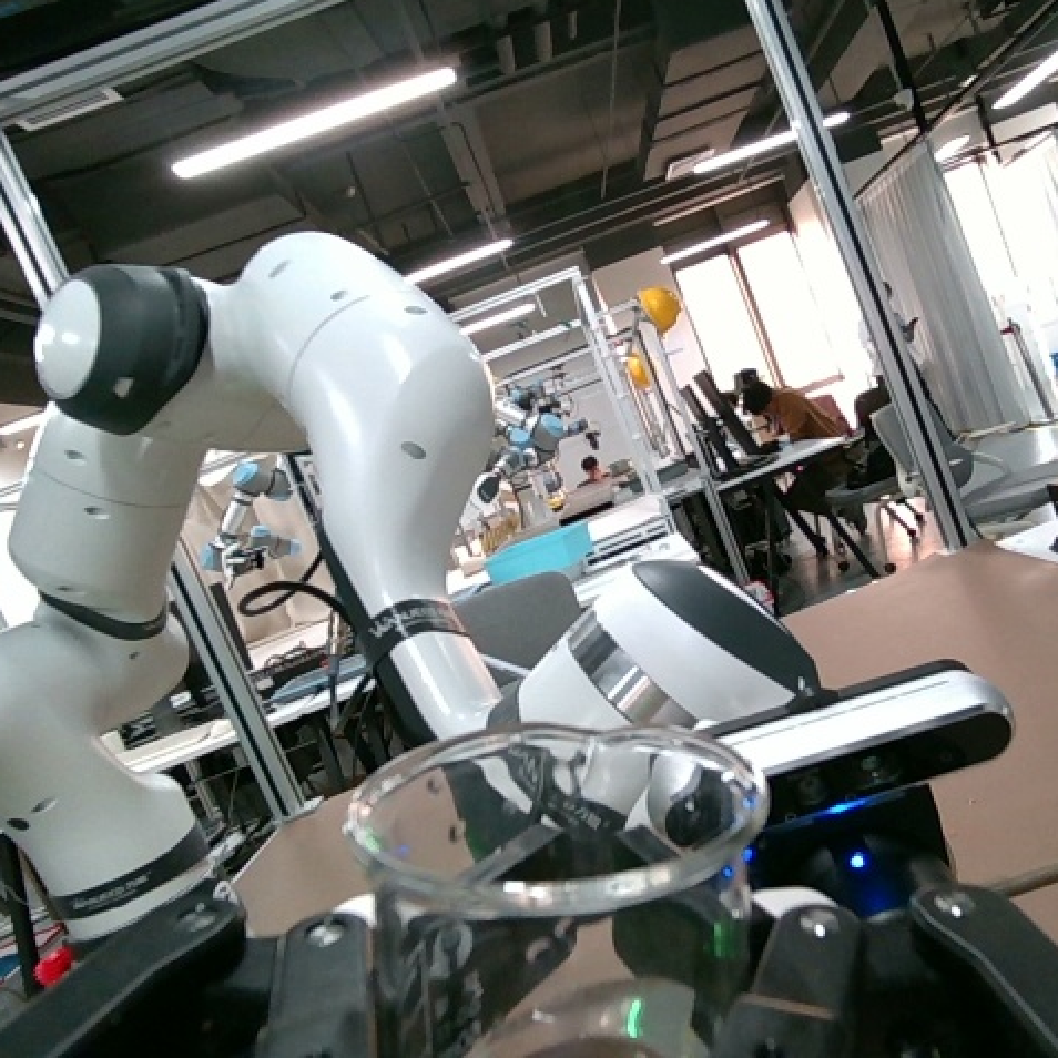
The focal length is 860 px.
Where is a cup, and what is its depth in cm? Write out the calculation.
Pixel: (588, 952)
Edge pixels: (375, 891), (748, 891)
Size in the image = 748 - 375 = 373 px
Real size ≈ 4.7 cm
Distance from the camera = focal length · real size / size in the image = 860 · 4.7 / 373 = 10.8 cm
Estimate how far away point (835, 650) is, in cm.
114.8
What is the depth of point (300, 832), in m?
1.27
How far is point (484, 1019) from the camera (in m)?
0.09
